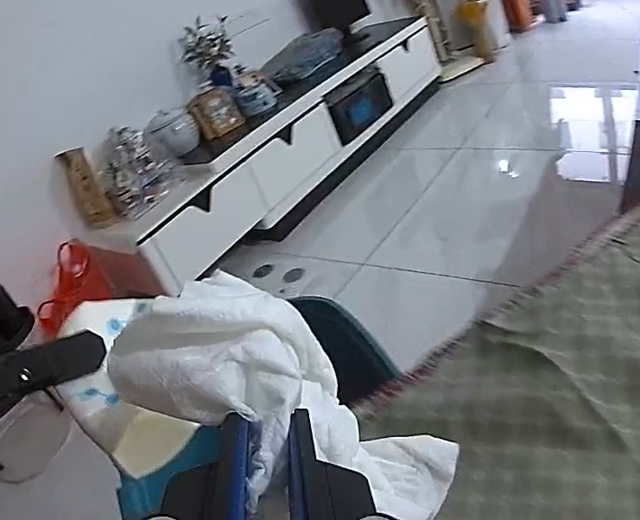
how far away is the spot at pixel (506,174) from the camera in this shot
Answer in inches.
The depth is 69.9 in.
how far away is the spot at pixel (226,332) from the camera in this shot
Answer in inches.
The depth is 5.2 in.
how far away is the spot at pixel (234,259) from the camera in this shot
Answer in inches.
The depth is 75.2 in.
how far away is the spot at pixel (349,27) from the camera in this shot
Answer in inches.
The depth is 100.3 in.
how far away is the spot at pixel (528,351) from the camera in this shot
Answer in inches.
The depth is 8.2 in.
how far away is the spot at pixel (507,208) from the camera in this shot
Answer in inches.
The depth is 63.2 in.
